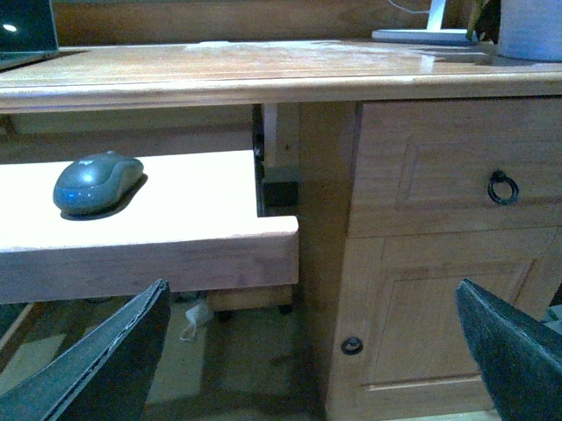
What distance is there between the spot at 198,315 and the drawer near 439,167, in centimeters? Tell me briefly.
About 83 cm.
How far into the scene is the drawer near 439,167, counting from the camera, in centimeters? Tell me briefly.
Estimated at 45 cm.
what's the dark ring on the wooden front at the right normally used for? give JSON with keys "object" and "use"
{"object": "dark ring", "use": "pulling the front open"}
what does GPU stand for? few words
graphics processing unit
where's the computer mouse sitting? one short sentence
The mouse is on the white surface of the pulled-out drawer, below the desktop.
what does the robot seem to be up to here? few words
opening or closing a desk drawer
